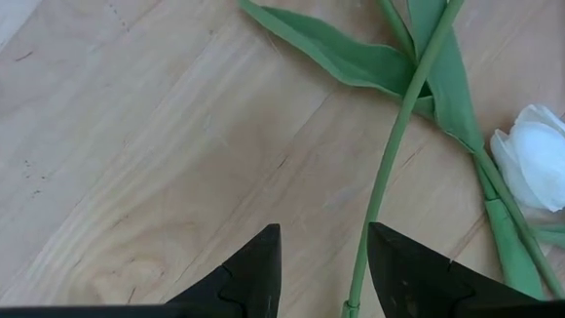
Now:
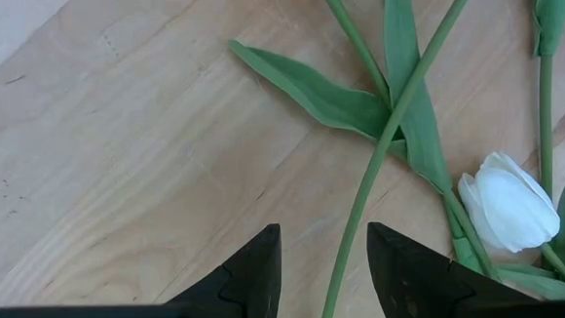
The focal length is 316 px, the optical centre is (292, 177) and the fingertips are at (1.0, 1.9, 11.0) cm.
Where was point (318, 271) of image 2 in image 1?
[344, 241]
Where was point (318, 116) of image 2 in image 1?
[337, 75]
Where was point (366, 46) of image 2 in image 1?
out of view
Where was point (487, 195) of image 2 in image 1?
[524, 151]
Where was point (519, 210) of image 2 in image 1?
[560, 164]
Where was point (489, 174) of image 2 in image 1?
[525, 128]
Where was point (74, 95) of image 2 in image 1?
[84, 69]
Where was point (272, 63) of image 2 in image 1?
[286, 21]
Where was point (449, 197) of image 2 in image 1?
[481, 156]
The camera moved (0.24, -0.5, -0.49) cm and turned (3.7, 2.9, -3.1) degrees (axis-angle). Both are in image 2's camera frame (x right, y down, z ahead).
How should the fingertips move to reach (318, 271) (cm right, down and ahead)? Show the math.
Match in image 1: (344, 241)
Lens distortion: small
With the camera's turn undone = (344, 241) rotated by (-3.7, -2.9, 3.1) degrees = (324, 264)
Parallax in y = 264 - 271 = -7 px, too small to triangulate
Estimated depth ≈ 13.8 cm
Right of the camera = (x - centre x) * depth / focal length = (318 - 292) * 13.8 / 316 = 1.1 cm
Down from the camera = (y - centre y) * depth / focal length = (271 - 177) * 13.8 / 316 = 4.1 cm
From the fingertips = (right, down, depth) - fingertips = (1.1, 4.1, 13.8) - (1.0, 1.9, 11.0) = (0.1, 2.2, 2.8) cm
Would the fingertips close on that exact spot? no
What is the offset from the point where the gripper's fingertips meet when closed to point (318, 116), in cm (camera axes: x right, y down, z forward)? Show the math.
Match in image 1: (337, 75)
Lens distortion: small
With the camera's turn undone = (337, 75) rotated by (-3.7, -2.9, 3.1) degrees = (325, 100)
Parallax in y = 100 - 116 = -16 px
Pixels from centre = 100 - 177 = -77 px
Depth = (focal length * move down - pixels from centre * move ahead) / parallax = (316 * (-0.5) - (-77) * (-0.49)) / (-16) = (-158 - 37.73) / (-16) = -195.73 / (-16) = 12.2 cm
Right of the camera = (x - centre x) * depth / focal length = (318 - 292) * 12.2 / 316 = 1.0 cm
Down from the camera = (y - centre y) * depth / focal length = (116 - 177) * 12.2 / 316 = -2.4 cm
From the fingertips = (right, down, depth) - fingertips = (1.0, -2.4, 12.2) - (1.0, 1.9, 11.0) = (0.0, -4.3, 1.2) cm
Would the fingertips close on that exact spot? no
